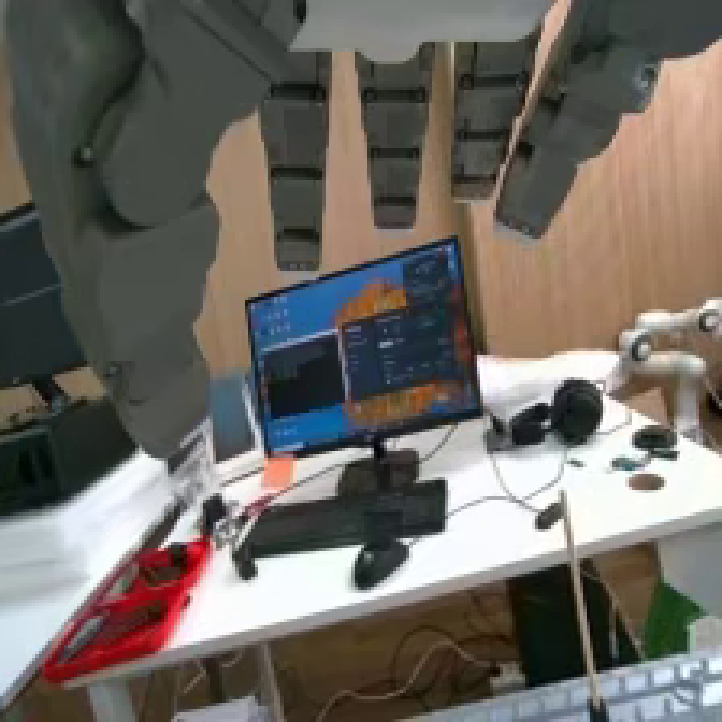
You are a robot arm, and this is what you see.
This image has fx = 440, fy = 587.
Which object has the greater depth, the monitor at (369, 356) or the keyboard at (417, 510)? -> the monitor
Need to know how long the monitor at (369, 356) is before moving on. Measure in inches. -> 20.8 in
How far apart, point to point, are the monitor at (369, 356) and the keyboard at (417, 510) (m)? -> 0.313 m
